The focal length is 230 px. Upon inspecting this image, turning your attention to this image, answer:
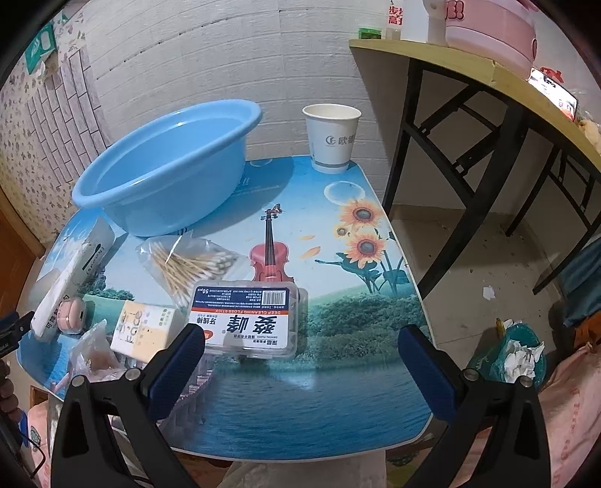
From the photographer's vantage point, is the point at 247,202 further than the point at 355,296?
Yes

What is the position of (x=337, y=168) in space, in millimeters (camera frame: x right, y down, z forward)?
(48, -119, 288)

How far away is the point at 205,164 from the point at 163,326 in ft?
0.470

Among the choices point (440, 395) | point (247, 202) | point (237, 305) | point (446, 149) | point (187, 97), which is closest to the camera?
point (440, 395)

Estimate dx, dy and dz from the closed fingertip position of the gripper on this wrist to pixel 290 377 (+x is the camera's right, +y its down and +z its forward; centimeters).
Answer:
(-0.9, 4.6, 1.3)

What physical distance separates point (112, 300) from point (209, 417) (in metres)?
0.163

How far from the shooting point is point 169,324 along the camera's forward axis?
14.3 centimetres

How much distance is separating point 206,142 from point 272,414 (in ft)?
1.199

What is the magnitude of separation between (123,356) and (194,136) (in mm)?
327

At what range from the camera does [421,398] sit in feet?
0.407

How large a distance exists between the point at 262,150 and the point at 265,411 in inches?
31.22

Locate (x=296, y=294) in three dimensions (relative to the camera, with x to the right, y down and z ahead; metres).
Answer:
(-0.003, 0.025, 0.156)

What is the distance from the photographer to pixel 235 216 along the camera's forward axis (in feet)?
0.814

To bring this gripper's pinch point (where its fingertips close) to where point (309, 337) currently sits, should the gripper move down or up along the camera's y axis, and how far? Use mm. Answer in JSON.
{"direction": "down", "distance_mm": 22}

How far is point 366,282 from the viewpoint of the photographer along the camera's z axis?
188 millimetres

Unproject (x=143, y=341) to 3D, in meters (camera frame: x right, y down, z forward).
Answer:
(-0.118, 0.062, 0.134)

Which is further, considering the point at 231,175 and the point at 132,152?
the point at 132,152

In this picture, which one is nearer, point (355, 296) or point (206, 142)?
point (355, 296)

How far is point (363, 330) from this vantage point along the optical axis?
162 mm

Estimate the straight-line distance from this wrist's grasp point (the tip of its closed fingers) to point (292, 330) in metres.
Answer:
0.016

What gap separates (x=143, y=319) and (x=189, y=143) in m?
0.293

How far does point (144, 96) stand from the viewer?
50.1 cm

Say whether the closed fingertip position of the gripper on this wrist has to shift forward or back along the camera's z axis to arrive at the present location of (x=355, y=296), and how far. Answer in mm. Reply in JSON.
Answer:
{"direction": "forward", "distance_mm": 51}

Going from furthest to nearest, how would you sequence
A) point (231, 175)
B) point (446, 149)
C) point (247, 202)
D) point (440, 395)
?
point (446, 149) > point (247, 202) > point (231, 175) > point (440, 395)

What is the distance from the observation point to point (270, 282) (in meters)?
0.161

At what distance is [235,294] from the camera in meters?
0.155

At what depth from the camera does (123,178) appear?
0.853ft
